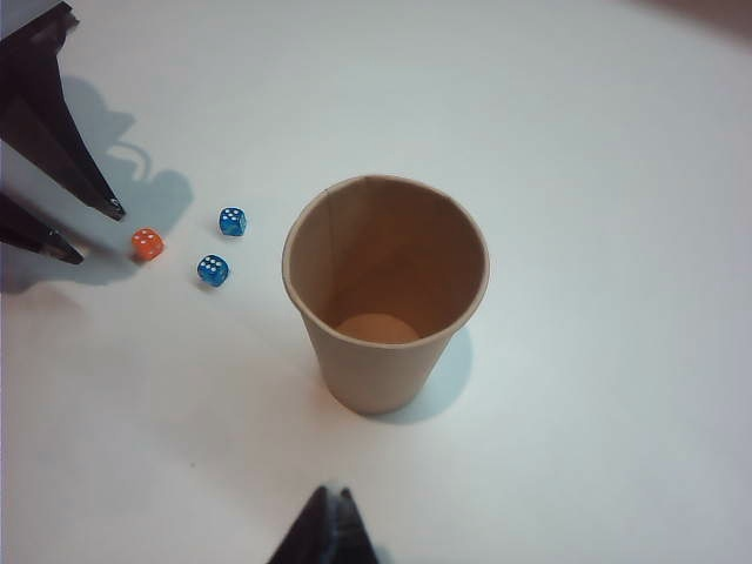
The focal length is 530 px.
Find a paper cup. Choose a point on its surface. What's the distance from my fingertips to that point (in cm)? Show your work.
Where the fingertips would meet: at (332, 488), depth ≈ 9.6 cm
Paper cup: at (383, 301), depth ≈ 27.5 cm
Ahead = object depth - fingertip depth = 27.5 - 9.6 = 17.9 cm
Right of the fingertips ≈ 0.9 cm
Down from the fingertips ≈ -2.6 cm
Distance = √(ahead² + right² + down²) = √(17.9² + 0.9² + (-2.6)²) = 18.1 cm
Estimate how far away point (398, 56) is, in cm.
41.7
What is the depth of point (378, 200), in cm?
22.1
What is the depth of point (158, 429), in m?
0.248
